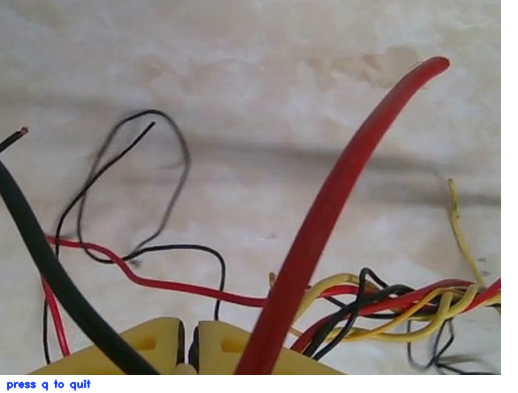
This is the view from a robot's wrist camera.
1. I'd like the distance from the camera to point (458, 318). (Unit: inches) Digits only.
12.5
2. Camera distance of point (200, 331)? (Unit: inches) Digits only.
3.4
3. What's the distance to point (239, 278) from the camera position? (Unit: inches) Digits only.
10.6
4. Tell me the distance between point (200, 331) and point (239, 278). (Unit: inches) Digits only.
7.3
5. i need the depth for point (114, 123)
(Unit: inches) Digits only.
9.8
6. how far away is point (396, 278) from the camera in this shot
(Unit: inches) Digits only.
12.0
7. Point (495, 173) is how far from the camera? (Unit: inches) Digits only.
13.1
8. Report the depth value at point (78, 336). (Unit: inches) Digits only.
9.4
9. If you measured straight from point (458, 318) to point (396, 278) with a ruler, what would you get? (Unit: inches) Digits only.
1.9
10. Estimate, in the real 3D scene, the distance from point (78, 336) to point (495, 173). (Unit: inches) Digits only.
10.5
